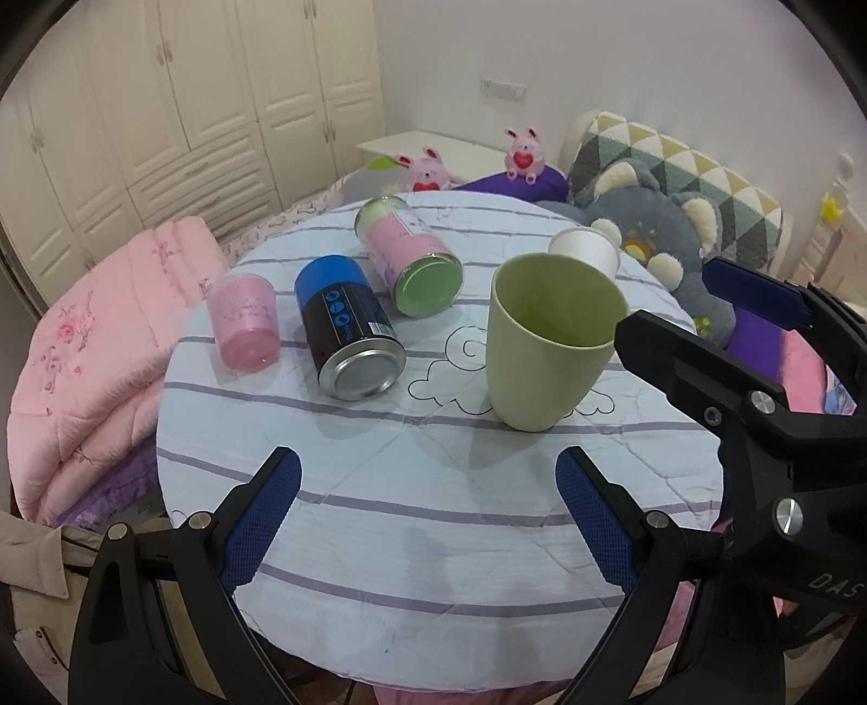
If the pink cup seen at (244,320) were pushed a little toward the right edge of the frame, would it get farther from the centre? No
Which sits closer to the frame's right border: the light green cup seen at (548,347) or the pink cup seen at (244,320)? The light green cup
